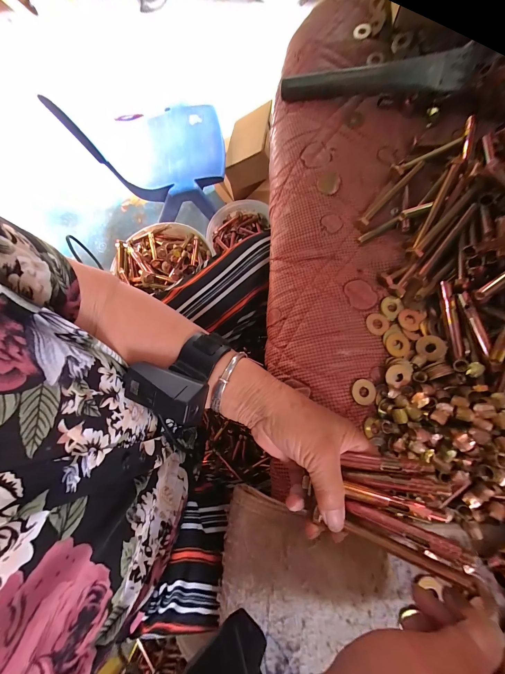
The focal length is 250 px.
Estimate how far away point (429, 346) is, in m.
0.255
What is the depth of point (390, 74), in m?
0.307
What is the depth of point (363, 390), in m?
0.246
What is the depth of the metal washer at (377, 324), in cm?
26.8
